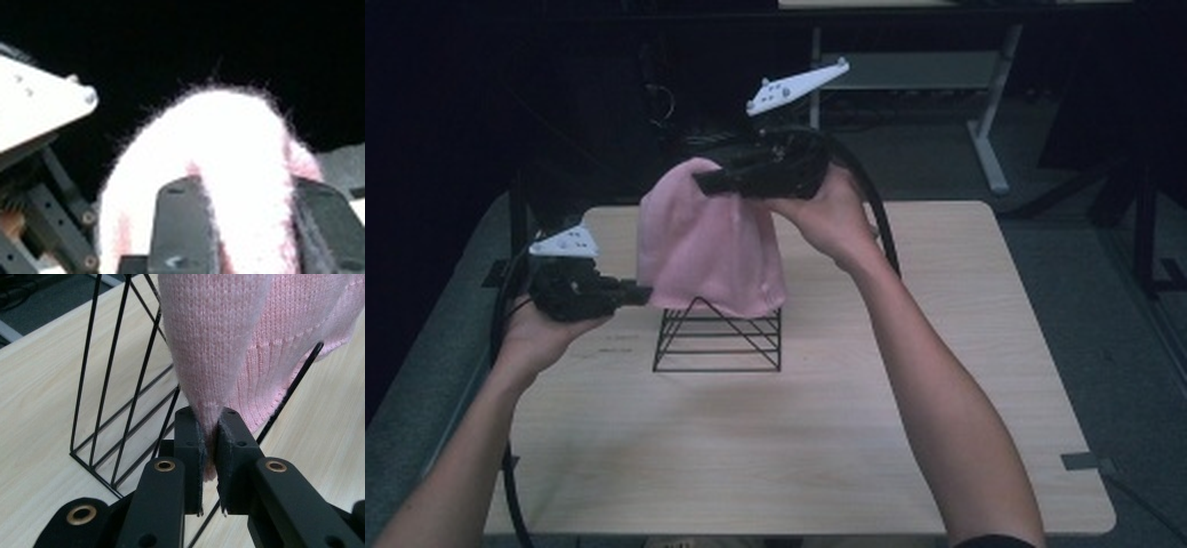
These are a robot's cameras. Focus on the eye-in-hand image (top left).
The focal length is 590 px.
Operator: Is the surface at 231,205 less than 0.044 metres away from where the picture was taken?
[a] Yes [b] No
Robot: [b]
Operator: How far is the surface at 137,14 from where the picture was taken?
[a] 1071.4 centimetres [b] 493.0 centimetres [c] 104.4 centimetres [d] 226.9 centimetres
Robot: [c]
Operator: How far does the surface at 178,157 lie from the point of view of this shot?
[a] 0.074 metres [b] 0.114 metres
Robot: [b]
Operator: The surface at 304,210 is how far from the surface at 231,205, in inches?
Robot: 0.5 inches
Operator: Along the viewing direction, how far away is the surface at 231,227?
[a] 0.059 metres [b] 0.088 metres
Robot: [b]
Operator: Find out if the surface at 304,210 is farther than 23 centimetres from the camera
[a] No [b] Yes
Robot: [a]
